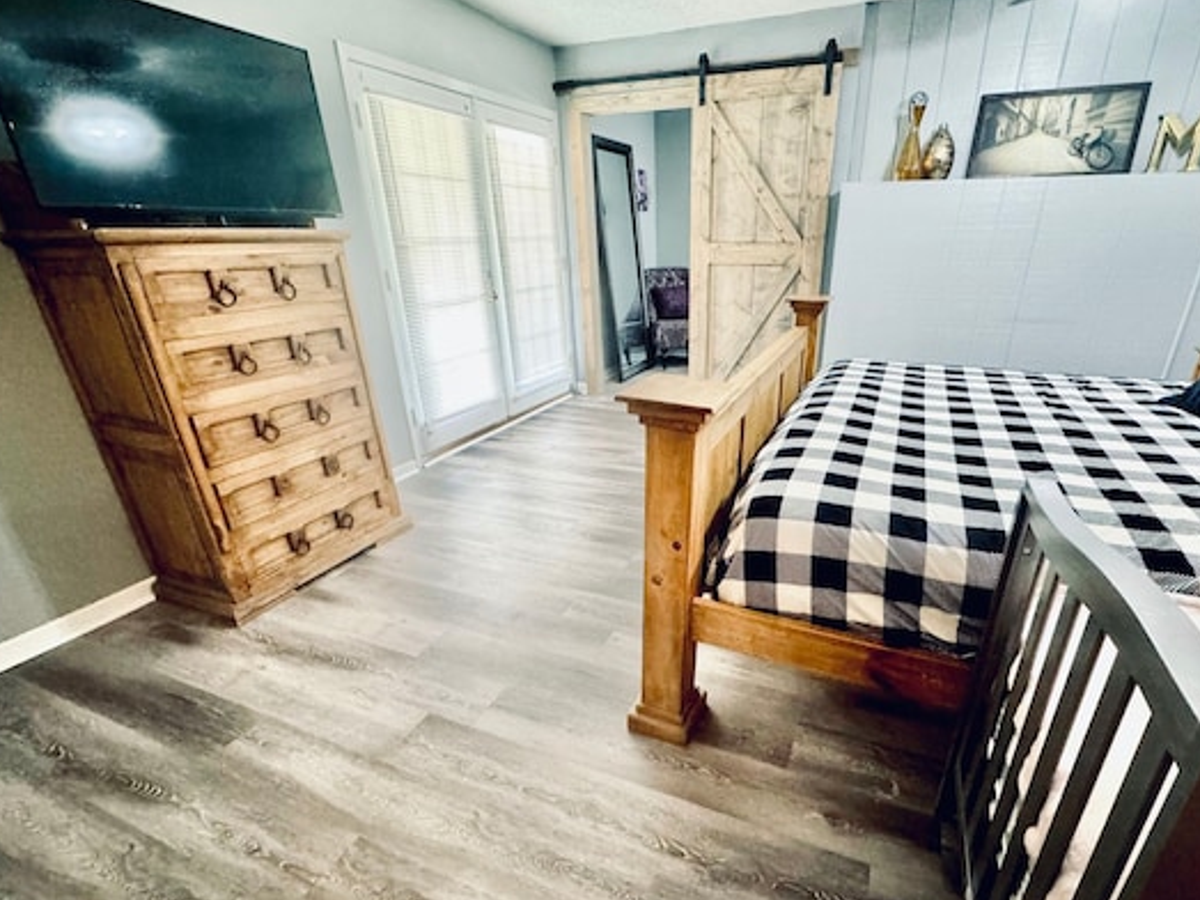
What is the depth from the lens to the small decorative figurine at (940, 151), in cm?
318.9
